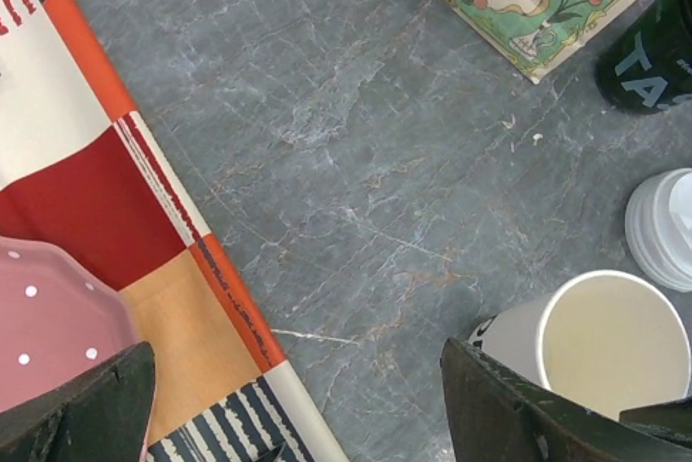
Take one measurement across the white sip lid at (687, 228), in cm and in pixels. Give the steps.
Physical span ~ 9.0 cm
Opposite edges: (687, 168), (687, 291)
Apparent span = 291 - 168 = 123 px
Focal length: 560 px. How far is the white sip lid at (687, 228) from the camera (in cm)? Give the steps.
Distance from the camera = focal length * physical span / apparent span = 560 * 9.0 / 123 = 41.0 cm
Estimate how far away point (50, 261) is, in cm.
33.0
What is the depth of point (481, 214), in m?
0.404
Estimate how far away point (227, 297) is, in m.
0.348
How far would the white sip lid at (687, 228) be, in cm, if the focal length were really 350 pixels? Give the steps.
Distance from the camera = focal length * physical span / apparent span = 350 * 9.0 / 123 = 25.6 cm
